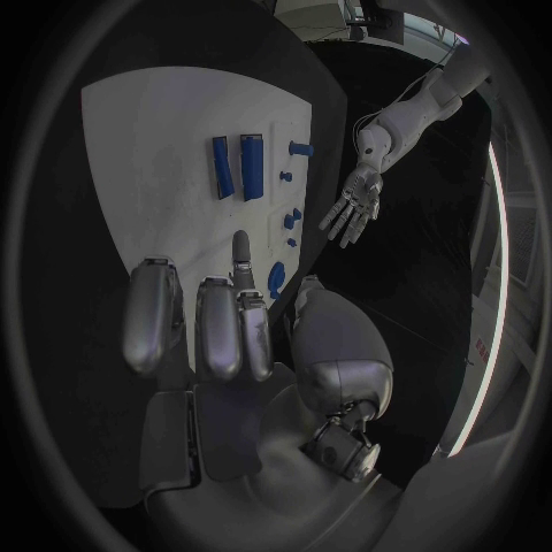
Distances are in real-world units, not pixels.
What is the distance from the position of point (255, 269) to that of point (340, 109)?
618 mm

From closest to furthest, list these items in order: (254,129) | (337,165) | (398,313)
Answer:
1. (254,129)
2. (337,165)
3. (398,313)

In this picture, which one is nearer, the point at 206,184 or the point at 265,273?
the point at 206,184

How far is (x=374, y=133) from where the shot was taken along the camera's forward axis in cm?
28.5

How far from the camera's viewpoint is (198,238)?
182 millimetres

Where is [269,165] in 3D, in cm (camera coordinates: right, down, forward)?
(-0.4, -15.6, 24.7)

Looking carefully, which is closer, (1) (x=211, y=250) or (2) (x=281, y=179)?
(1) (x=211, y=250)

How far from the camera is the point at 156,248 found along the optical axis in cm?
14.0

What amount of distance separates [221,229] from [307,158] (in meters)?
0.29

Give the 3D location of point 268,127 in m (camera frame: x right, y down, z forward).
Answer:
(-0.006, -0.196, 0.211)

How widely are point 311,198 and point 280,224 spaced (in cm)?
18.7

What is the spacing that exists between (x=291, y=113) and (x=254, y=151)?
0.16m

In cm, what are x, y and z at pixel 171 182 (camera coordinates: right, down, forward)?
(-10.6, -7.9, 13.1)

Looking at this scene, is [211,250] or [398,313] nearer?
[211,250]

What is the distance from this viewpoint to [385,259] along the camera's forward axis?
2.332 feet

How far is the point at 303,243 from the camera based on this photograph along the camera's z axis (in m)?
0.51

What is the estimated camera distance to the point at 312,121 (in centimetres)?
31.5

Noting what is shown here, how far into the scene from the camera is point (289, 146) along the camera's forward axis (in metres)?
0.27

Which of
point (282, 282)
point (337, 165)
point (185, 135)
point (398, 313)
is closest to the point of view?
point (185, 135)

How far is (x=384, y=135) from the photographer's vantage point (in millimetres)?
277

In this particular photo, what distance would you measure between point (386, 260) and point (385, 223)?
0.531ft

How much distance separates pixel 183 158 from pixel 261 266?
0.23 metres

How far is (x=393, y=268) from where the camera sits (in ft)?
2.30
